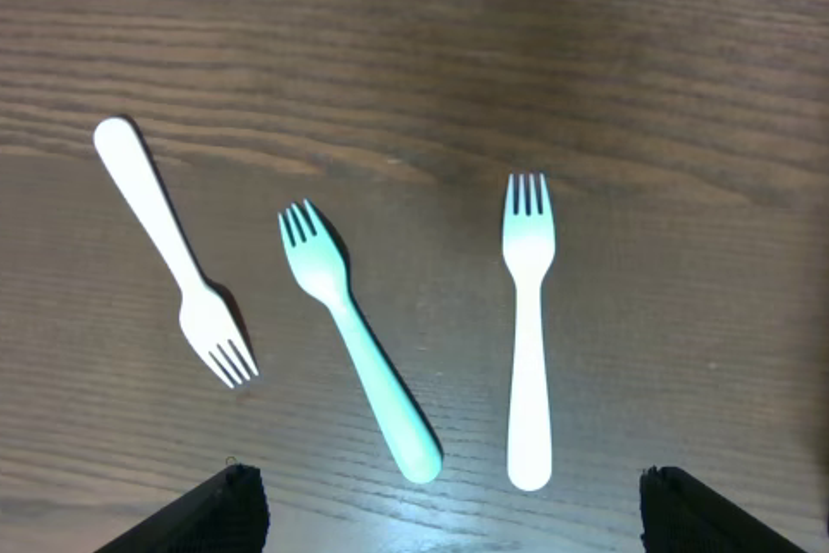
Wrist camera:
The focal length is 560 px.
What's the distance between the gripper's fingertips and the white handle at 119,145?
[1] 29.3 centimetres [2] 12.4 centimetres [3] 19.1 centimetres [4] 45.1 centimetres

[1] 29.3 centimetres

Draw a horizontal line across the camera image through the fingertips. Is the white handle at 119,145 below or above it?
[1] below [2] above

[2] above

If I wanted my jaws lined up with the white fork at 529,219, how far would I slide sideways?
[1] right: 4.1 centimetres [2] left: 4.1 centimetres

[1] right: 4.1 centimetres

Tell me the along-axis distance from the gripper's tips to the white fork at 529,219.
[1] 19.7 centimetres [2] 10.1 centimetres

[1] 19.7 centimetres

